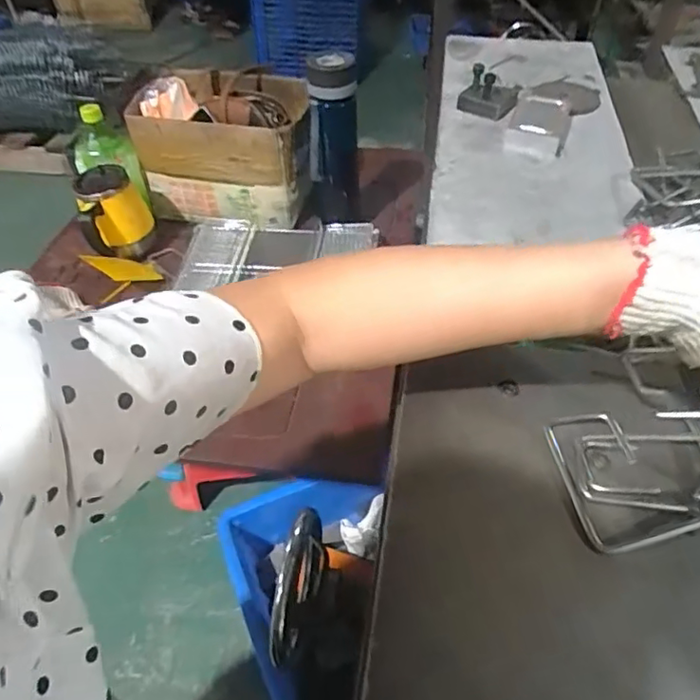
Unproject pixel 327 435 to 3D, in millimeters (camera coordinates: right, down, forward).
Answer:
(-29, 111, 733)

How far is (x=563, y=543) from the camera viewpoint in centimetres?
37.2

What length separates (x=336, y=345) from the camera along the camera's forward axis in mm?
363

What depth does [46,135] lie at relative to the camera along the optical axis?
248.4 cm

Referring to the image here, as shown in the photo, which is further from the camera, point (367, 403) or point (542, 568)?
point (367, 403)

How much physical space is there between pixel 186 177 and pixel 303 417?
1.746 feet

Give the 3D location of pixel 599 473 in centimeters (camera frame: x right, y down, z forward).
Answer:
(18.0, 9.0, 41.3)

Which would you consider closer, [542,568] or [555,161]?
[542,568]

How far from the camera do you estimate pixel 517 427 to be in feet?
1.424

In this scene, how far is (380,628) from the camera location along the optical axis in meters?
0.329

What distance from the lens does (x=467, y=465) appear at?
41.4cm

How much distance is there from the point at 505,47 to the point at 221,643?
3.919 feet

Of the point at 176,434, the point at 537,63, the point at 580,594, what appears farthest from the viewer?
the point at 537,63

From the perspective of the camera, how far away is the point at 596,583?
1.149 ft

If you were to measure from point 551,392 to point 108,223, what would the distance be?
2.580 ft

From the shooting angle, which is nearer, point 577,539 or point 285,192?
point 577,539

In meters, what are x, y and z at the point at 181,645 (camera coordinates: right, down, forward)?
(-0.336, 0.590, 1.121)

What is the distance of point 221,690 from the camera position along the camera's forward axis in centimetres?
106.0

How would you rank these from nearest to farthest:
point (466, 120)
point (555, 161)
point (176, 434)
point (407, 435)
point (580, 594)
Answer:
point (176, 434), point (580, 594), point (407, 435), point (555, 161), point (466, 120)

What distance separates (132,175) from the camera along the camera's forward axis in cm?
102.1

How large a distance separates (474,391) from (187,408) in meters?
0.246

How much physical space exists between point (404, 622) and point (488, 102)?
0.685m

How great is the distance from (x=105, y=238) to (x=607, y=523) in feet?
2.911
